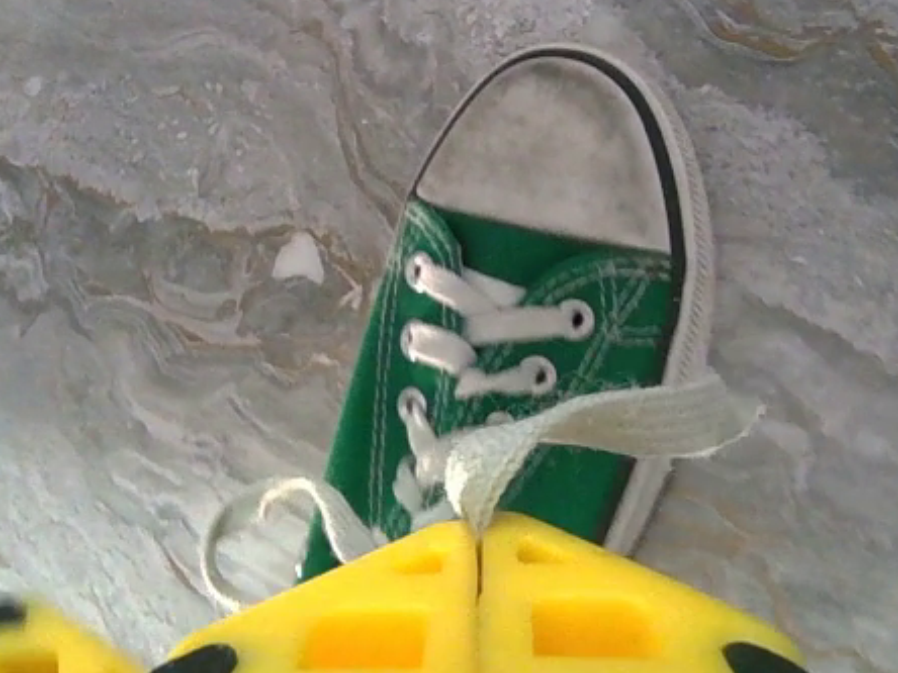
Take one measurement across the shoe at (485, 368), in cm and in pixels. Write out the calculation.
Actual size ≈ 8.7 cm
Endpoints: (375, 304), (667, 474)
Apparent size = √((667 − 375)² + (474 − 304)²) = 338 px
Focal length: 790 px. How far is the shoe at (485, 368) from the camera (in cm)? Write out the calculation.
Distance from the camera = focal length × actual size ÷ apparent size = 790 × 8.7 ÷ 338 = 20.3 cm
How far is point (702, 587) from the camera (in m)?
0.203
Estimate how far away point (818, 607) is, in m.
0.190
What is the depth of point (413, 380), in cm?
20.5
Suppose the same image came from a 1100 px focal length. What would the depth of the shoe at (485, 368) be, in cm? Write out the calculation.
Distance from the camera = focal length × actual size ÷ apparent size = 1100 × 8.7 ÷ 338 = 28.3 cm
